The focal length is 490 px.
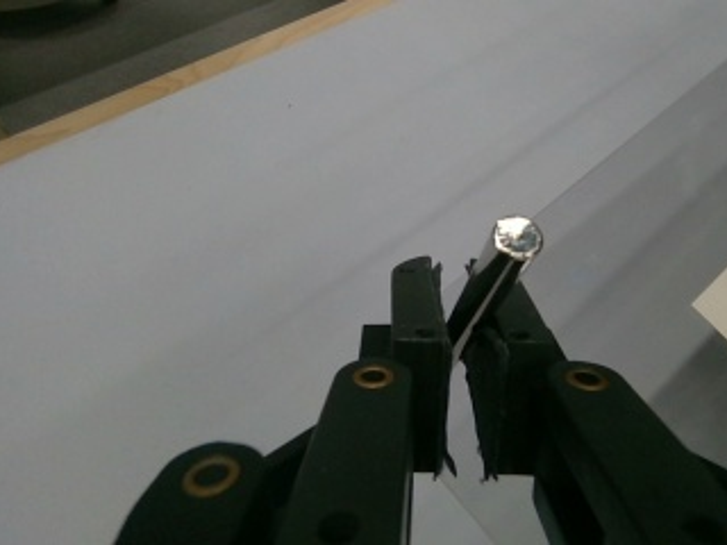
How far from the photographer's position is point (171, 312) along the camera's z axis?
24.2 cm

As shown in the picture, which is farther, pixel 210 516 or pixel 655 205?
pixel 655 205

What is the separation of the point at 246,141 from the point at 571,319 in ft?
0.69

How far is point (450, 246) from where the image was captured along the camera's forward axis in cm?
25.2

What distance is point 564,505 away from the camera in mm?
67

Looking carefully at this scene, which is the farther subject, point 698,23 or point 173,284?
point 698,23

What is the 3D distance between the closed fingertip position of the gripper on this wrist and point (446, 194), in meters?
0.17

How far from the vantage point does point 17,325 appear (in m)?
0.24

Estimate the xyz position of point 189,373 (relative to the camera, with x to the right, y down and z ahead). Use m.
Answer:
(-0.076, 0.045, 0.224)

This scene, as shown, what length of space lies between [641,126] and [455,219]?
0.461 ft

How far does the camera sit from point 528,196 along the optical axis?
0.27 m

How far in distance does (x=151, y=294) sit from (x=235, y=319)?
46 mm

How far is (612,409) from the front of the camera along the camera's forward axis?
0.207 feet

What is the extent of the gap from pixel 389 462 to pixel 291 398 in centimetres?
16.4

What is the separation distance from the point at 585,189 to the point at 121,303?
0.815ft

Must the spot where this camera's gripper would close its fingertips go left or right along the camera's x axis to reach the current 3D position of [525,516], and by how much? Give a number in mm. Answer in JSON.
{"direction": "right", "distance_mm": 44}

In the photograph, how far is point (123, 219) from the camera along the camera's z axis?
10.82 inches

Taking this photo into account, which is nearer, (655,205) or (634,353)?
(634,353)

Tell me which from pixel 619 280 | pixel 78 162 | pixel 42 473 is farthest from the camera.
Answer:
pixel 78 162

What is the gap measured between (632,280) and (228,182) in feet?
0.73

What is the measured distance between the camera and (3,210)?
0.28 metres

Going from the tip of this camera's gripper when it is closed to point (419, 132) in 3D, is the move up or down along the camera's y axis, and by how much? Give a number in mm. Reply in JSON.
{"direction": "up", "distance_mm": 93}

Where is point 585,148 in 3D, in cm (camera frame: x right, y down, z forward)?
(13.2, -7.4, 28.4)

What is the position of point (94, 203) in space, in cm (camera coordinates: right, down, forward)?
(-14.8, -3.8, 28.2)

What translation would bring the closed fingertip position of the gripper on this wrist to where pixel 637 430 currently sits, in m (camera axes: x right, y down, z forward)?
(0.016, 0.012, -0.053)

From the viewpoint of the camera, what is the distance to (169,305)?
0.800 feet

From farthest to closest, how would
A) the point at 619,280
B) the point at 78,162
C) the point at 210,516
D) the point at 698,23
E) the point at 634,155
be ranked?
the point at 698,23 → the point at 78,162 → the point at 634,155 → the point at 619,280 → the point at 210,516
